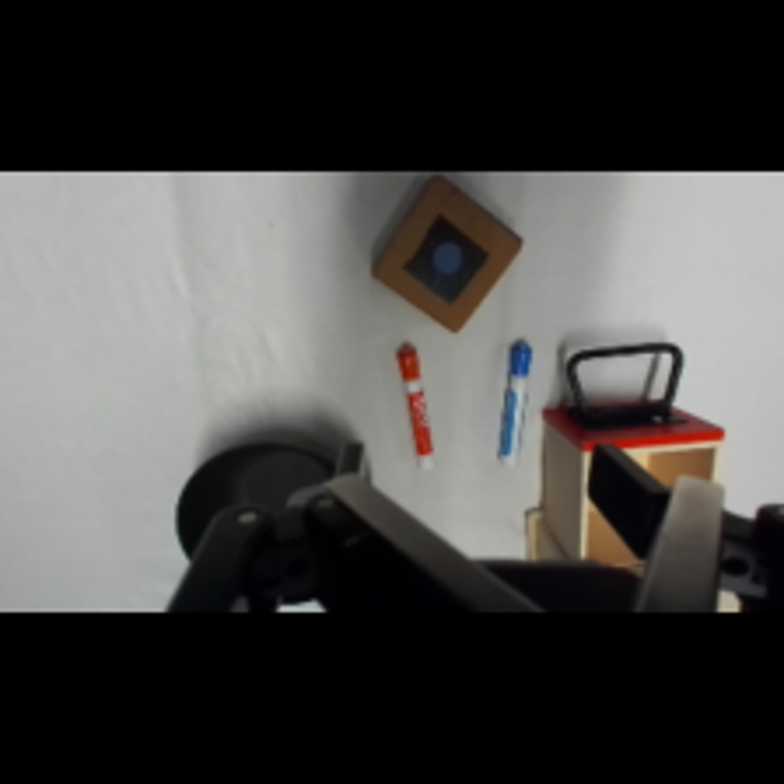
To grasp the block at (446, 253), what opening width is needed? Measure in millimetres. 89 millimetres
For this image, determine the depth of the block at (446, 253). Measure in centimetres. 34.1 centimetres
